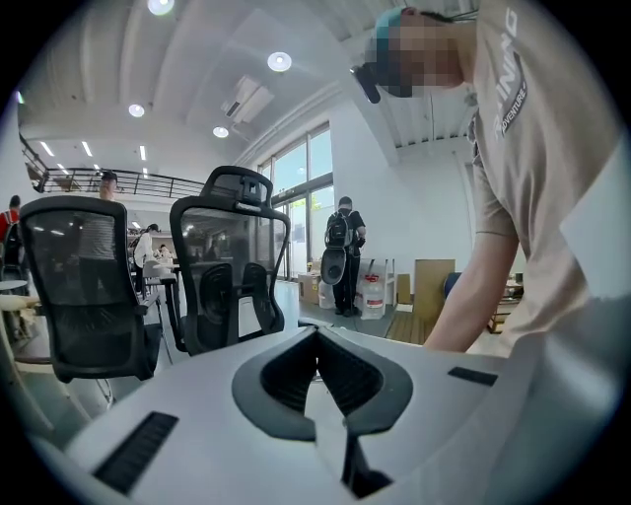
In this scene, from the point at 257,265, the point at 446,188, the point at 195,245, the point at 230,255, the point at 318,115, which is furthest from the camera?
the point at 318,115

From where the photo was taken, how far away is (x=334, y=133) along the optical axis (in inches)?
114.56

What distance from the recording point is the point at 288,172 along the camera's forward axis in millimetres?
4305

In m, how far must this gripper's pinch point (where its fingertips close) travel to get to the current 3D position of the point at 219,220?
0.549

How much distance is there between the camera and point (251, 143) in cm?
430.1

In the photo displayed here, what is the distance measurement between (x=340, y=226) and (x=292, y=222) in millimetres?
2709

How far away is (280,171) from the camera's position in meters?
4.542

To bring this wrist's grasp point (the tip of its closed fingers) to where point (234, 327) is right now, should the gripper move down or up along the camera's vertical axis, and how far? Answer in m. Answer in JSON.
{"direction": "down", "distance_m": 0.237}

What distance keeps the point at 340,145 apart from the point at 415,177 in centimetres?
176.6

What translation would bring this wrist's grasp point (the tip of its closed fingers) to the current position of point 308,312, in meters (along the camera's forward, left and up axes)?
(2.117, 0.109, -0.851)

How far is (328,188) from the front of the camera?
11.514ft

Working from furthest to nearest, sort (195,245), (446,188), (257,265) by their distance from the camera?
(446,188)
(257,265)
(195,245)

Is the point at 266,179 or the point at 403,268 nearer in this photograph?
the point at 266,179

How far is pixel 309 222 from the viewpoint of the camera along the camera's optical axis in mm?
3849

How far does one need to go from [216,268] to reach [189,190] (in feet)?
19.475

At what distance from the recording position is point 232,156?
4.998 metres

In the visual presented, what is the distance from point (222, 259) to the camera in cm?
53.9

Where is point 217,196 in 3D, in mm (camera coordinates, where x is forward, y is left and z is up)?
(452, 342, 203)

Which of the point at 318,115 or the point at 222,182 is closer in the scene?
the point at 222,182

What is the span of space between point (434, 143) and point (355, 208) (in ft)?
6.090

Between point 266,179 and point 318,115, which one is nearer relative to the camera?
point 266,179

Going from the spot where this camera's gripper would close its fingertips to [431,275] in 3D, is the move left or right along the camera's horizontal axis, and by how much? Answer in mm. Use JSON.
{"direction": "right", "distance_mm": 1766}

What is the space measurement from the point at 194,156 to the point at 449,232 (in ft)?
24.500

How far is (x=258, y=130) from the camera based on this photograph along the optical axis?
418.2 cm

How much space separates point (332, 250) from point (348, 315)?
0.938 meters

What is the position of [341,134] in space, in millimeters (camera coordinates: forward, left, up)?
(2794, -607, 2691)

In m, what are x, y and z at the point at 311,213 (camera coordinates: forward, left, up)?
(3.843, 0.093, 1.073)
